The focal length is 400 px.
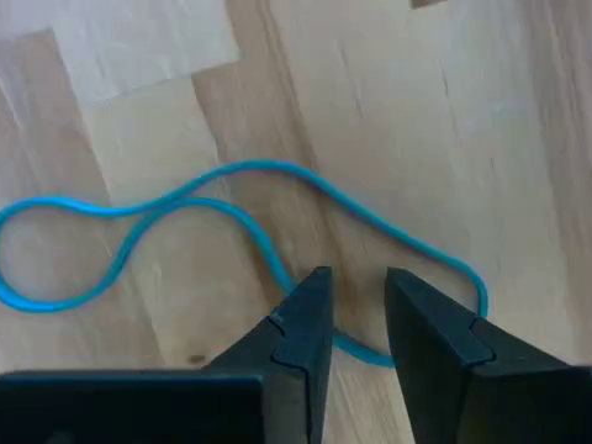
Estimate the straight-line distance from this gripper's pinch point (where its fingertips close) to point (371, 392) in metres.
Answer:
0.027

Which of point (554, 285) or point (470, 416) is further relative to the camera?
point (554, 285)

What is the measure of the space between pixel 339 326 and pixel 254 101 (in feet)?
0.188

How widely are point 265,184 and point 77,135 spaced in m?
0.045

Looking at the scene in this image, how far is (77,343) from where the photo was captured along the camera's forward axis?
107 mm

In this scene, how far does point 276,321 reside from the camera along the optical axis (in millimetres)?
74

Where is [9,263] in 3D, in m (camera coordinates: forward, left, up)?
(0.105, 0.071, -0.010)

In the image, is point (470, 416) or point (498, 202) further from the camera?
point (498, 202)

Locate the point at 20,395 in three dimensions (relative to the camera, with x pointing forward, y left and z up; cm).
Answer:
(3.5, 2.3, -1.4)

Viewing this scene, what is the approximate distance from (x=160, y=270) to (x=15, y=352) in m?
0.046

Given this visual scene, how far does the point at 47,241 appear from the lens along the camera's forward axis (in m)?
0.102

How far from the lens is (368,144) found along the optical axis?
9.1cm

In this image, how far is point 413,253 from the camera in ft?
0.310

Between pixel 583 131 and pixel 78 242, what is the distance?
0.122m

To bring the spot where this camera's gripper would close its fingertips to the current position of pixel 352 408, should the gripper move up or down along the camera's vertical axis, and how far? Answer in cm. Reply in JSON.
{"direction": "down", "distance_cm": 3.1}

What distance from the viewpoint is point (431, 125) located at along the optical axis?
0.290ft

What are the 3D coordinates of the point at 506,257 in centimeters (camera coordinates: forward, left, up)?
(9.2, -5.0, -0.8)

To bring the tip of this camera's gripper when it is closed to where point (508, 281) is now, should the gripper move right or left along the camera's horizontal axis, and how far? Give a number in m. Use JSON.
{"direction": "right", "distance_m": 0.032}

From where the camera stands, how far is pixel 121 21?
3.57 inches

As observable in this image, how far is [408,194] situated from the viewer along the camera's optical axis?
0.301 feet

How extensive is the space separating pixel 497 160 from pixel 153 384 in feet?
0.274

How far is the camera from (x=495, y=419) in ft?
0.168

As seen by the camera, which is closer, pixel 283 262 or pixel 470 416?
pixel 470 416

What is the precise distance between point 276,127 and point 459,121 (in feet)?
0.135

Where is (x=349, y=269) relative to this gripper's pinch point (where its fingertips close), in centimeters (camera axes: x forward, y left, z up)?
(-1.1, 0.6, 0.7)
